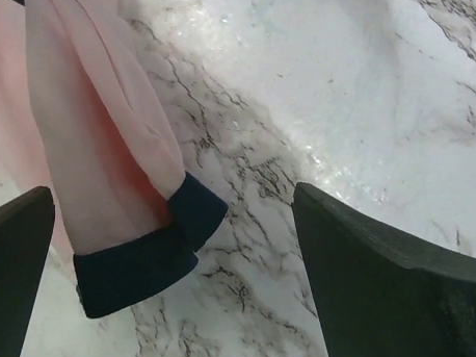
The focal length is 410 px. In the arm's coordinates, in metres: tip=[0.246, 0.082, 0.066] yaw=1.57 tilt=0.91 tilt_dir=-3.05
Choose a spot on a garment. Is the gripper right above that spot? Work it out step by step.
Garment: pixel (55, 80)
Going straight down, the gripper lands at: (188, 184)
Gap right in the picture ≈ -0.029 m
Gap up in the picture ≈ 0.036 m
Picture right, in the arm's axes = (cos(yaw), sin(yaw)) = (cos(1.57), sin(1.57)) = (0.001, 1.000)
Picture up, in the arm's axes = (-sin(yaw), cos(yaw)) = (-1.000, 0.001)
Move = gap right × picture right + gap up × picture up = -0.029 × (0.001, 1.000) + 0.036 × (-1.000, 0.001) = (-0.036, -0.029) m
New position = tip + move = (0.246, 0.082) + (-0.036, -0.029) = (0.210, 0.053) m
Length of the move = √((-0.036)² + (-0.029)²) = 0.046 m
Lined up (within 0.02 m)? 0.046 ≥ 0.02, so no
